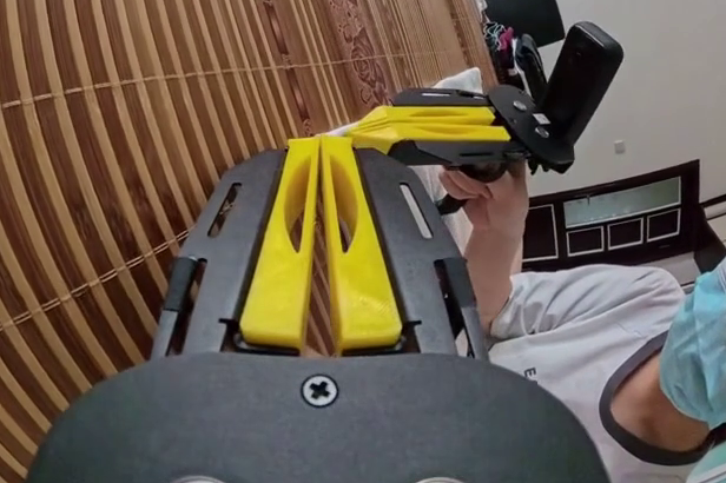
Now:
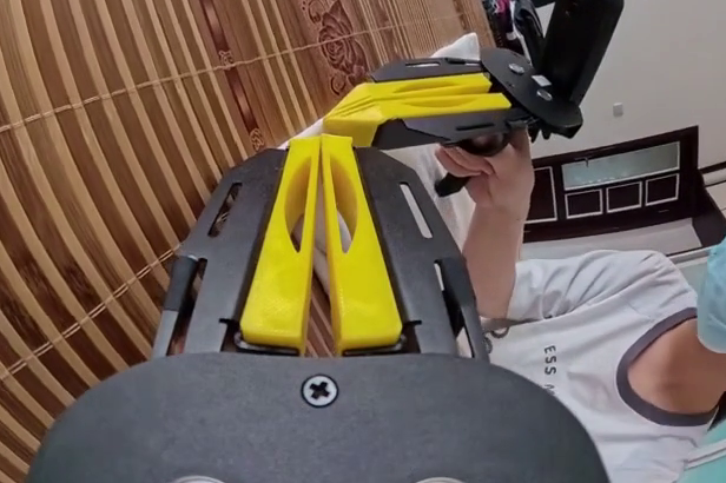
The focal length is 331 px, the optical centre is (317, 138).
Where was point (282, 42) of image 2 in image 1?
[323, 56]
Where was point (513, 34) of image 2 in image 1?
[514, 70]
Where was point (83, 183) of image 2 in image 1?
[183, 133]
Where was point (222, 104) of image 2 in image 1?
[281, 96]
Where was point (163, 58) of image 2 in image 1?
[241, 53]
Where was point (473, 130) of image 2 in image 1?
moved
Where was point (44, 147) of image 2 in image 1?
[157, 101]
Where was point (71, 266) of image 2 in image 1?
[168, 197]
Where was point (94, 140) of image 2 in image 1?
[193, 104]
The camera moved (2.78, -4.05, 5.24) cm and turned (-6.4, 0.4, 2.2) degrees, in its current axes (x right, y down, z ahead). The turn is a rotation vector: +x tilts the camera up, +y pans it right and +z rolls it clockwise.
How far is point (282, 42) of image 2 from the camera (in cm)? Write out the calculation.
In image 1: (323, 56)
Lens distortion: small
Without the rotation = (323, 56) rotated by (6.4, -0.4, -2.2) degrees = (317, 15)
Disparity in x = 317 - 282 = 35 px
Pixels from centre = 317 - 317 = 0 px
Depth = (focal length * move right - pixels from centre * move ahead) / disparity = (331 * 2.78 - 0 * 5.24) / 35 = (920.18 - 0) / 35 = 920.18 / 35 = 26.3 cm
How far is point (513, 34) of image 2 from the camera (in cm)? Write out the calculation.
In image 1: (514, 70)
Lens distortion: too large to triangulate
Depth by eye: about 120.3 cm
